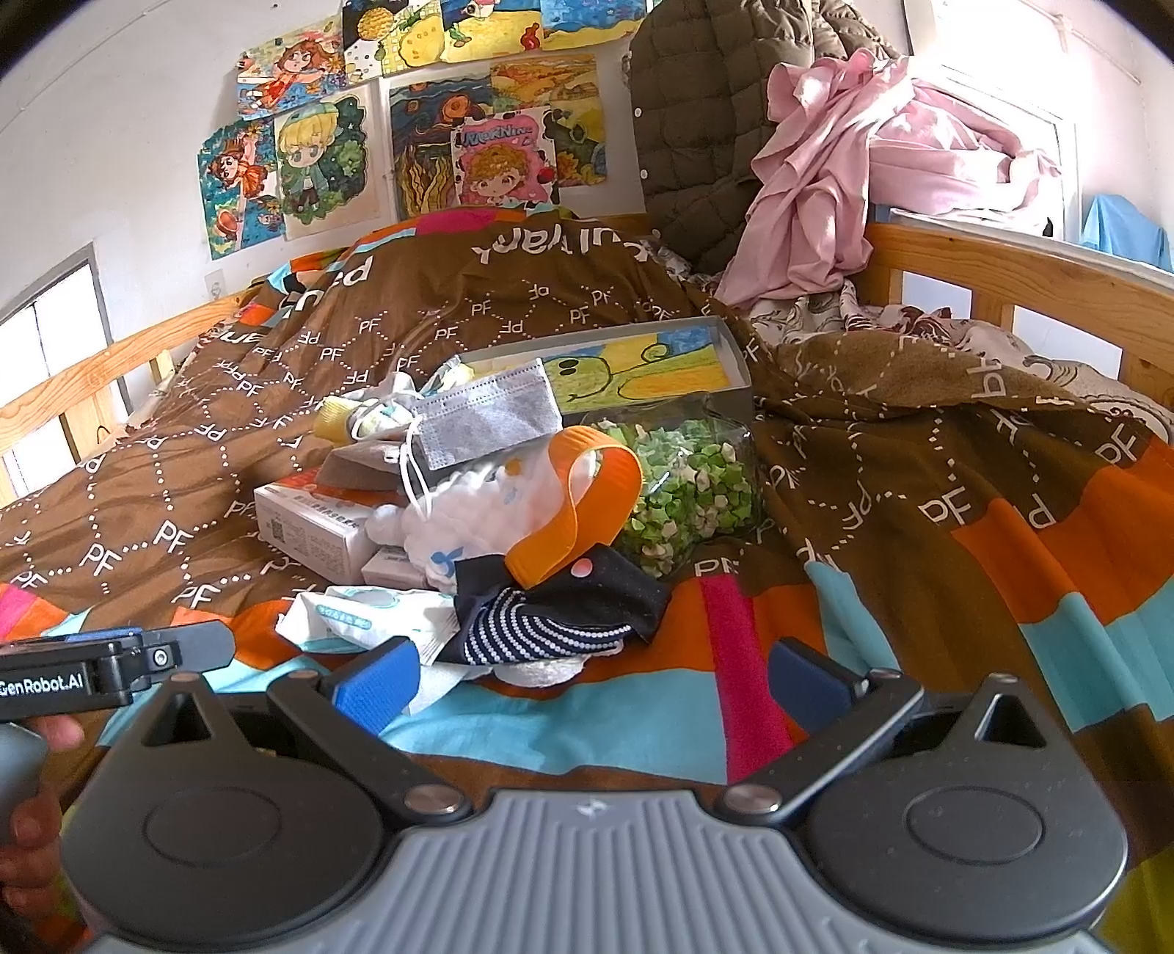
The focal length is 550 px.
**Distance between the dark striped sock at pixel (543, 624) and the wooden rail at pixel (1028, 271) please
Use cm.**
Around 49.6 cm.

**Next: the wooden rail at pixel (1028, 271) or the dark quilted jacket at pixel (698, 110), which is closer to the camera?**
That's the wooden rail.

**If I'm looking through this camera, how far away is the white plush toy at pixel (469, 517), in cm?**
Estimated at 32.6 cm.

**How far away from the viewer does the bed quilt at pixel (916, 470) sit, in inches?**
Depth: 11.3 in.

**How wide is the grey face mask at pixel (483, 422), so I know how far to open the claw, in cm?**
I'd say 4.5 cm.

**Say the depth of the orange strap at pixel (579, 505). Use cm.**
29.7 cm from the camera.

